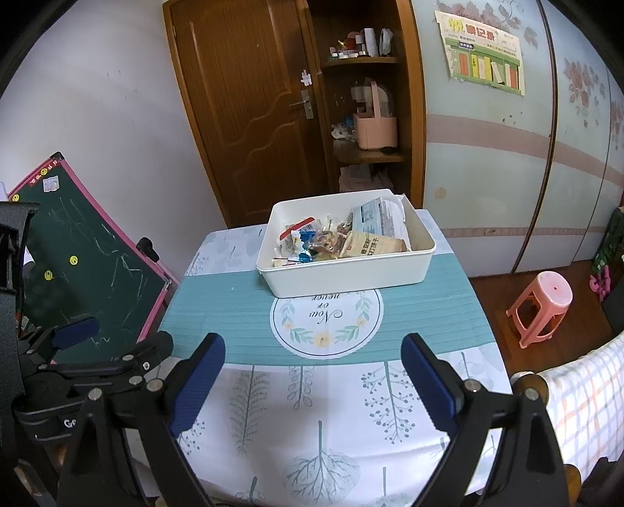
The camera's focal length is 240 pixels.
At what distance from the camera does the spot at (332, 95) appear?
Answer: 112.5 centimetres.
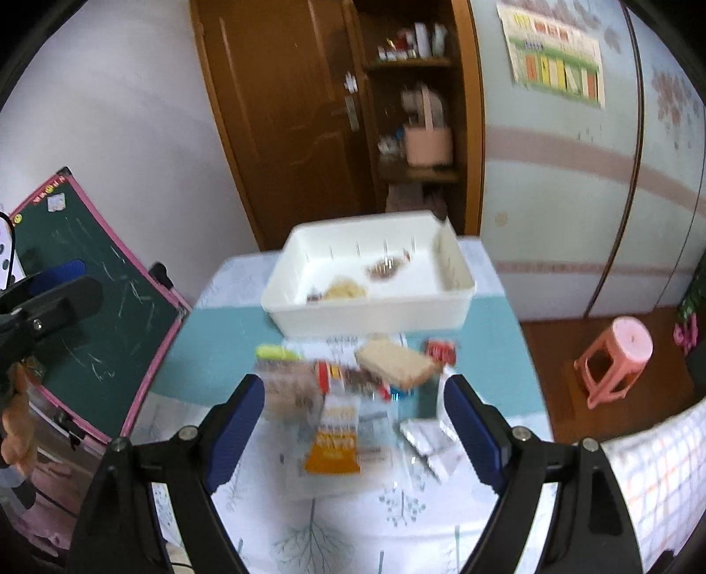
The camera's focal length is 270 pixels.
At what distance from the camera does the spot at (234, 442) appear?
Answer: 8.1 centimetres.
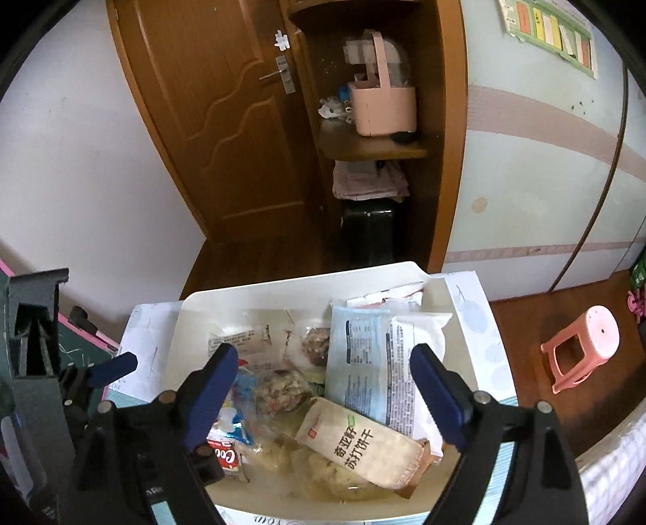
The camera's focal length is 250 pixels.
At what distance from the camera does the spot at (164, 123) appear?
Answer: 91.1 centimetres.
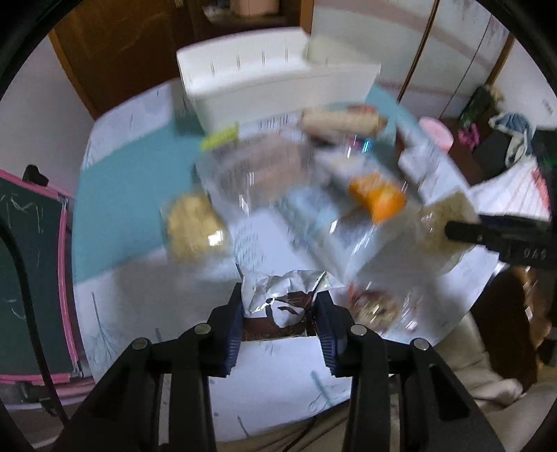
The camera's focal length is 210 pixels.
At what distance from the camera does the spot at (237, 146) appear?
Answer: 19.6 centimetres.
